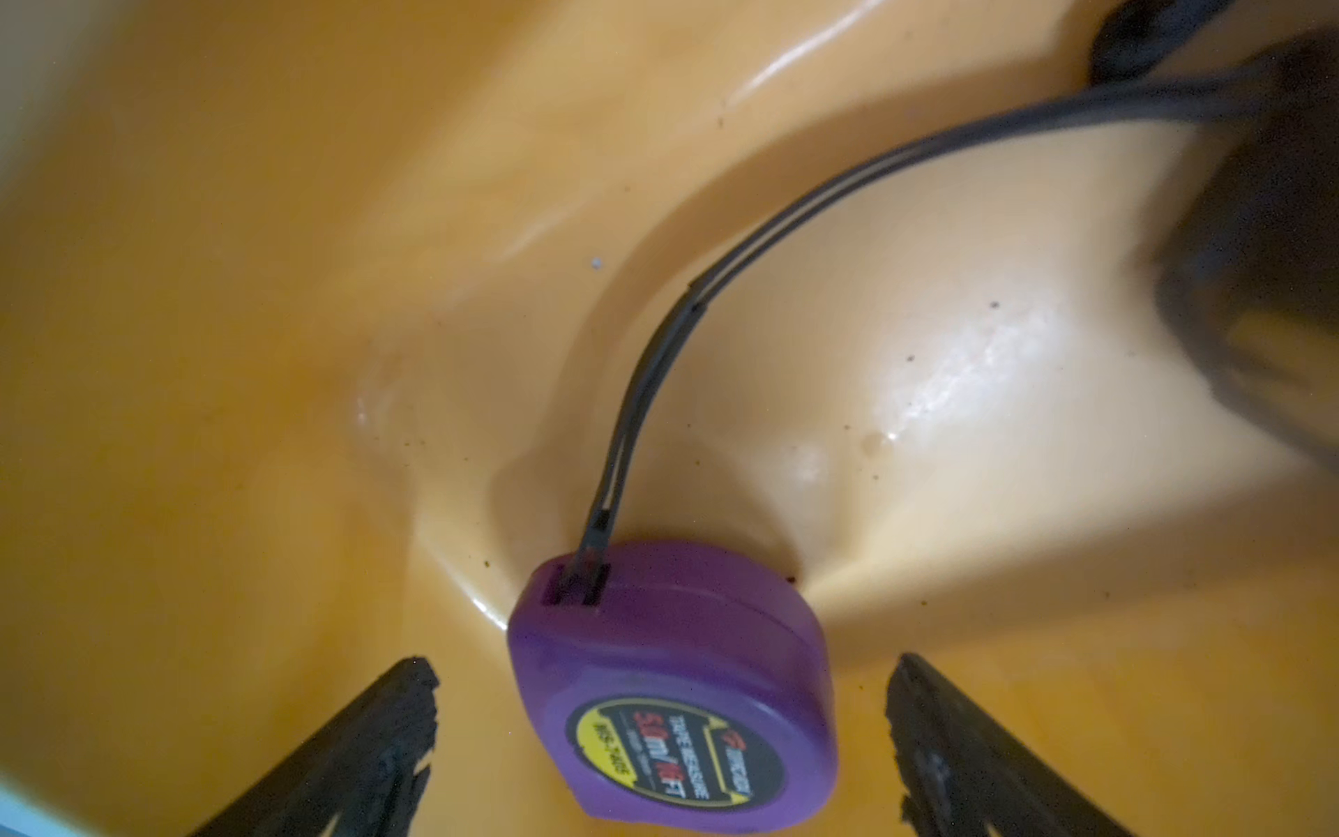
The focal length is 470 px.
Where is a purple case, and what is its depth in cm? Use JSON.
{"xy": [676, 681], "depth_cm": 8.8}
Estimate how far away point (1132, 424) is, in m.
0.09
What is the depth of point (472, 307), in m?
0.09
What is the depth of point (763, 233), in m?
0.08
